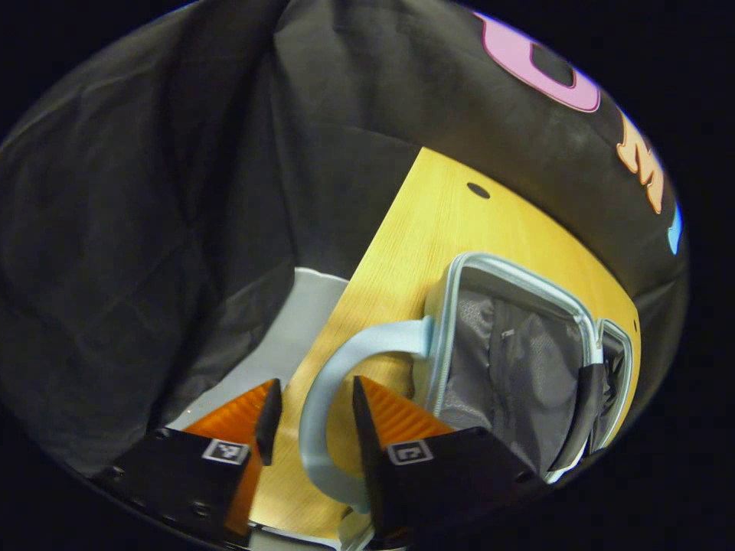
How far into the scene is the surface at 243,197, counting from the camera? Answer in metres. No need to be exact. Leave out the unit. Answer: 0.54
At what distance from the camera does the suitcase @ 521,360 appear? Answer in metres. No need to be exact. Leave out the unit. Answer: 0.18
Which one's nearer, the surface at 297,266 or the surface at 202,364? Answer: surface at 202,364
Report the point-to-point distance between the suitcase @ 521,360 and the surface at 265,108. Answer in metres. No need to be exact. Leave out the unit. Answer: 0.67
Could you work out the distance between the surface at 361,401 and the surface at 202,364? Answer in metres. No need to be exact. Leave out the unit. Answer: 0.70
